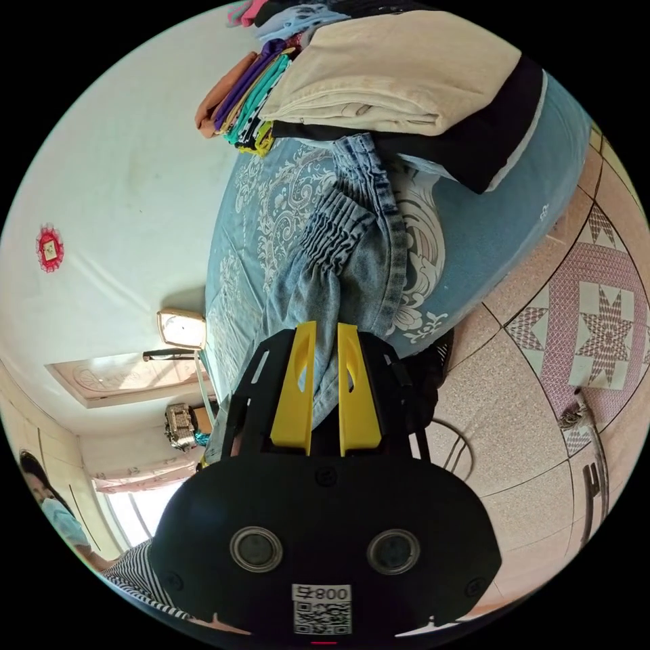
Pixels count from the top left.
What's the depth to the spot at (x=450, y=414) in centimetres? Tell me briefly. Answer: Roughly 60.5 centimetres.
How far does the camera sit from the spot at (x=268, y=221) in centimetres? Tell me briefly. Answer: Maybe 37.1 centimetres.
From where the camera sits, does the spot at (x=409, y=194) lie nearer than the spot at (x=242, y=277)? Answer: yep
Depth-wise, which is further back, the spot at (x=160, y=382) or the spot at (x=347, y=269)? Tell me briefly. Answer: The spot at (x=160, y=382).
How far away from the viewer does the spot at (x=192, y=384) sit in centimetres? Tell me briefly. Answer: Roughly 203.3 centimetres.
